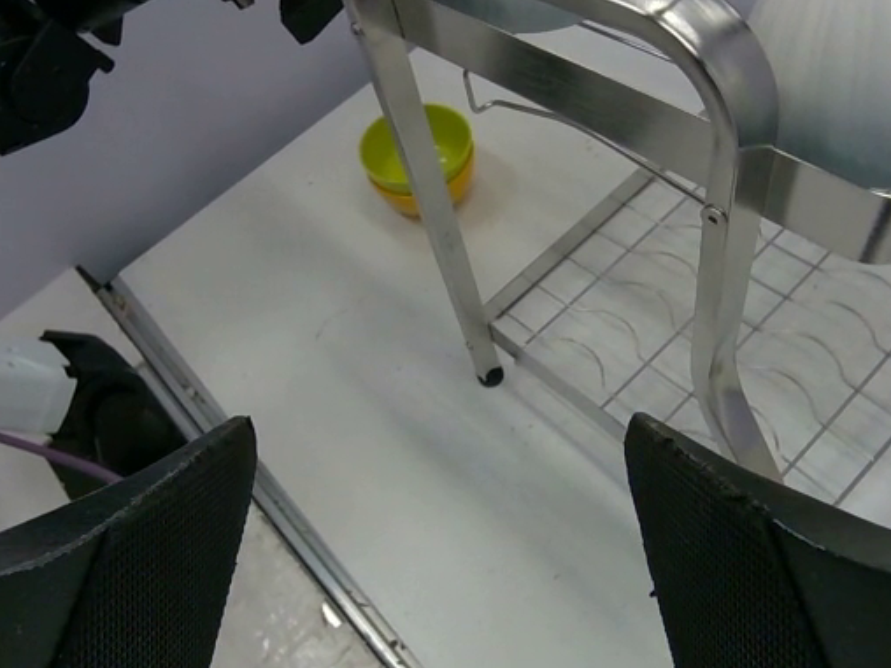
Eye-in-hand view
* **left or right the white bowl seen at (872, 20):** right
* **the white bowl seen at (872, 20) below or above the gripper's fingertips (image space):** above
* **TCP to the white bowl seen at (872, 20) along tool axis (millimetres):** 90
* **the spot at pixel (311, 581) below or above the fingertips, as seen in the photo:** below
